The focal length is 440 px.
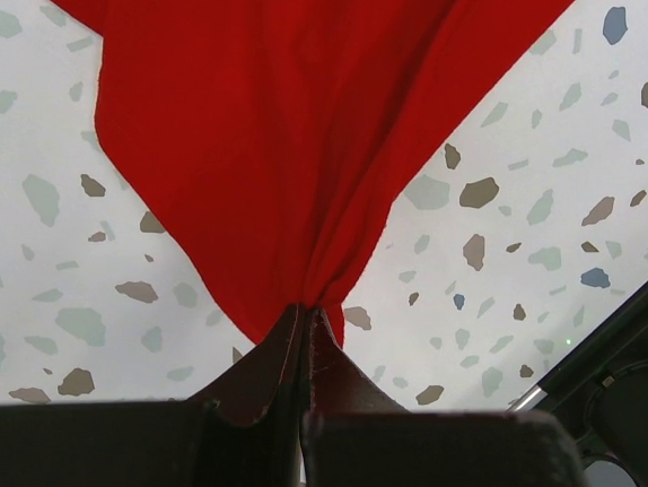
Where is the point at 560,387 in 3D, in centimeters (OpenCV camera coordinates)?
(15.6, 9.5, 28.7)

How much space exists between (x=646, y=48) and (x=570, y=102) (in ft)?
0.134

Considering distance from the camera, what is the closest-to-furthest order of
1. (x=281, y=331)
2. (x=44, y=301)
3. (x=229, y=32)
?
(x=281, y=331), (x=229, y=32), (x=44, y=301)

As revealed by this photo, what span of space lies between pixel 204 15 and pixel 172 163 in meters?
0.064

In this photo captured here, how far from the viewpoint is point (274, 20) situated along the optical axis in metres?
0.176

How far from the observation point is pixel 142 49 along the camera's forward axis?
17.8 centimetres

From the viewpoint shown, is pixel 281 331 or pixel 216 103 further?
pixel 216 103

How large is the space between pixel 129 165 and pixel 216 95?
0.051 metres

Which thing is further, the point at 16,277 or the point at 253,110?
the point at 16,277

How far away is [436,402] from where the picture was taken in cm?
28.7

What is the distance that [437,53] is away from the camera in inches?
7.29

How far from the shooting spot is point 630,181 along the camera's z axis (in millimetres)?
233

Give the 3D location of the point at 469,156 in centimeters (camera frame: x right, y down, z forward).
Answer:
(7.2, -4.3, 21.8)

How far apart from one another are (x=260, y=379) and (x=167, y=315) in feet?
0.552

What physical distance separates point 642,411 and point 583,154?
0.489 ft

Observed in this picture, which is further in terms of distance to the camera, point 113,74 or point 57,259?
point 57,259

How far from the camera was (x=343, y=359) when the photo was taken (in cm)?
9.6

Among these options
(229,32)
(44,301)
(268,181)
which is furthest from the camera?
(44,301)

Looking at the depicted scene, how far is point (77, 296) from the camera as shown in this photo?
0.227 meters

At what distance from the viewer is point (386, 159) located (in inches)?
7.55

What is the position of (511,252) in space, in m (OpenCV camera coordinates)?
(0.105, 0.005, 0.244)

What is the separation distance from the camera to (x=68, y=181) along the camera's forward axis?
20.2 cm

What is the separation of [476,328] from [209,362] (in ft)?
0.522
